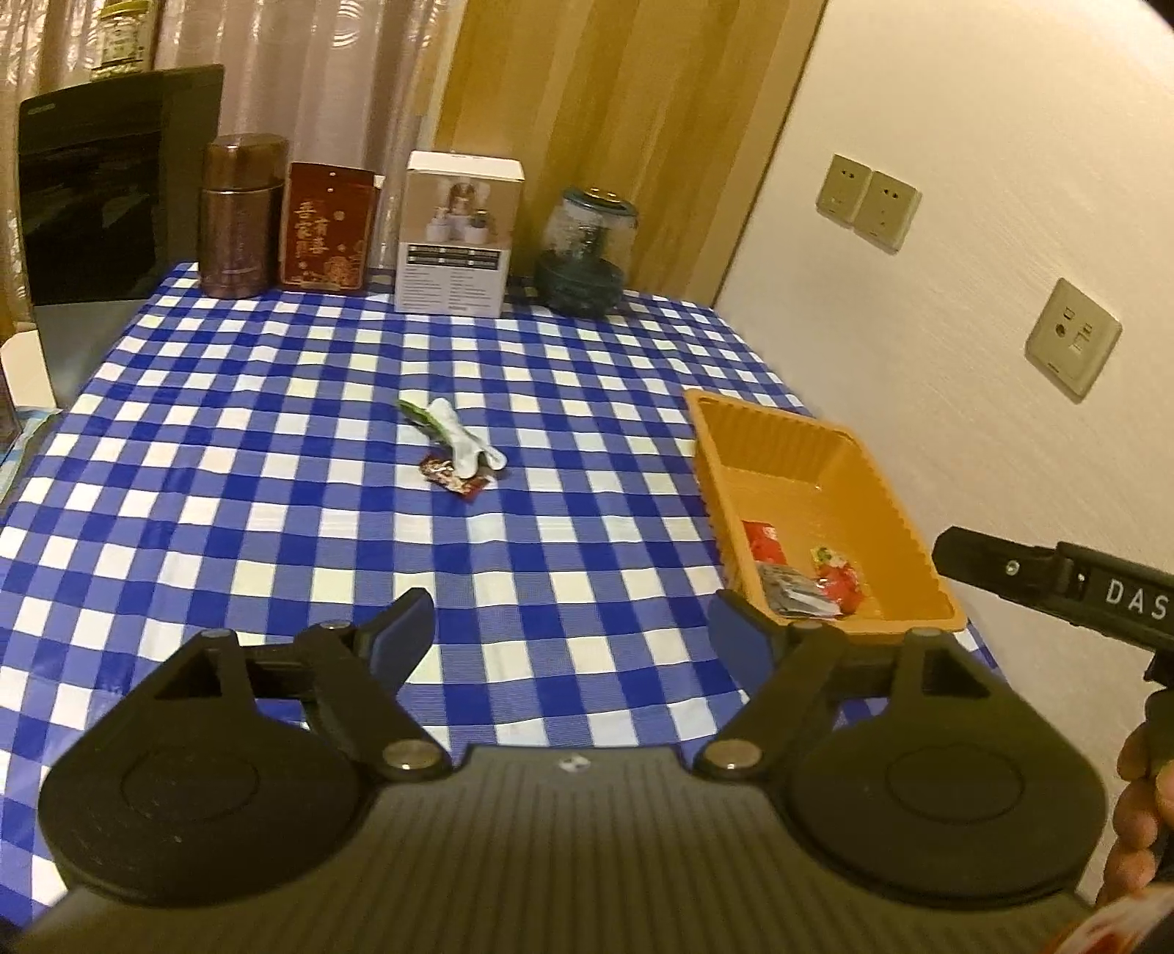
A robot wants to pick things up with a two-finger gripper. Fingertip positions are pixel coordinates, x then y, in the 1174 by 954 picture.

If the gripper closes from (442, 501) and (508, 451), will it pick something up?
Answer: Yes

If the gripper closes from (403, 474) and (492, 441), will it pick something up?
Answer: Yes

